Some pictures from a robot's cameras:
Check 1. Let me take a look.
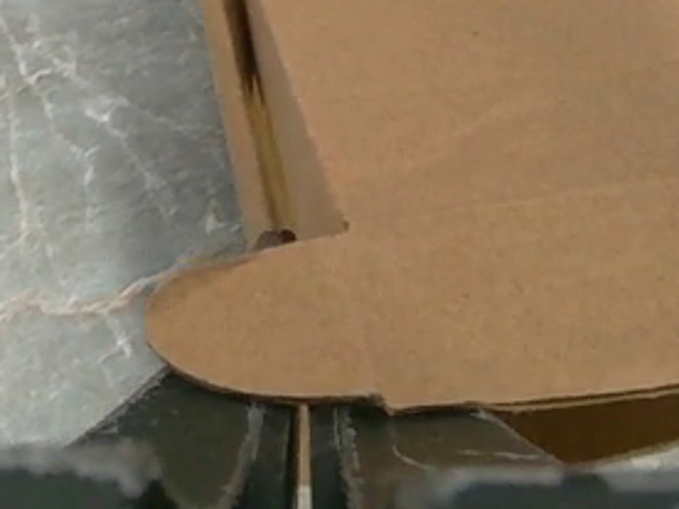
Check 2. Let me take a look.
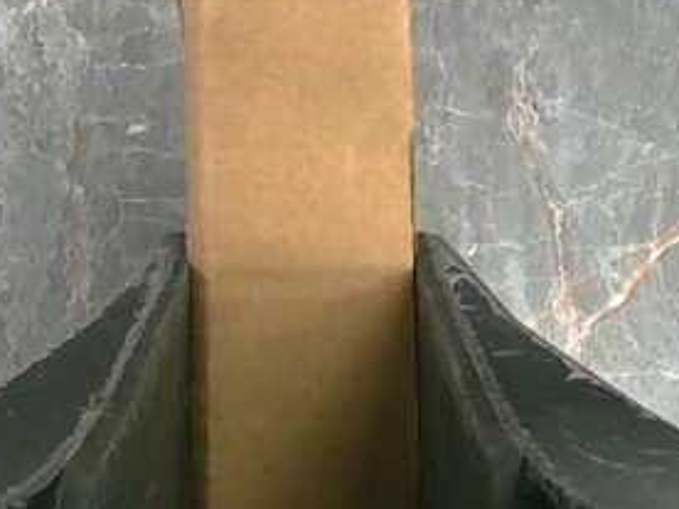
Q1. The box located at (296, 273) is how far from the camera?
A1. About 5.0 inches.

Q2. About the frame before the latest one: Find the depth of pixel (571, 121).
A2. About 4.8 inches.

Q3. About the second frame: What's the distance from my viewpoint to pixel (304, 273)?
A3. About 5.0 inches.

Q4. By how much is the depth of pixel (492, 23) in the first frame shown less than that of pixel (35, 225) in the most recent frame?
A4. 5.6 inches.

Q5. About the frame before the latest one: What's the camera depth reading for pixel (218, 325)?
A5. About 3.9 inches.

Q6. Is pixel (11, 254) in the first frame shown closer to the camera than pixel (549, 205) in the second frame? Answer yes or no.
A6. Yes.

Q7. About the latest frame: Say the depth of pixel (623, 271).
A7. About 11.5 inches.

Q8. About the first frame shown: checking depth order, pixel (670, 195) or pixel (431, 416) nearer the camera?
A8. Pixel (431, 416).

